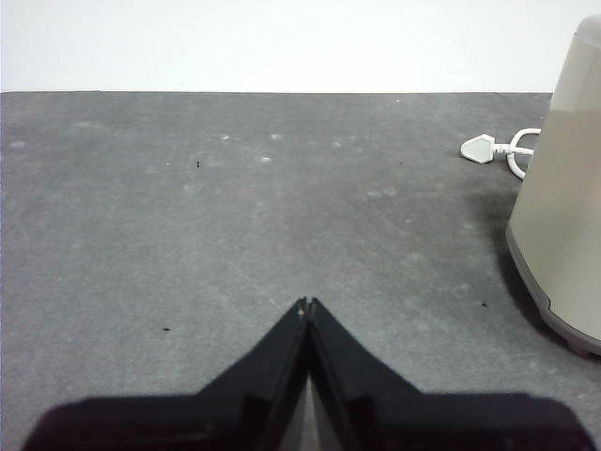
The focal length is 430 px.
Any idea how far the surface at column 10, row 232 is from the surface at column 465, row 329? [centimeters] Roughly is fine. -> 36 cm
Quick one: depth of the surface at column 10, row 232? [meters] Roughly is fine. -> 0.36 m
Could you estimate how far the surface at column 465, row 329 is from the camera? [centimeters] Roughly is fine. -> 28 cm
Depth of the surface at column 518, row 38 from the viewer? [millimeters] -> 729 mm
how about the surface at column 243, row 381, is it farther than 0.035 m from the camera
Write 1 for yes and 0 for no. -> 1
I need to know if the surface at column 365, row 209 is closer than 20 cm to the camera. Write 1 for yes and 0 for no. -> 0
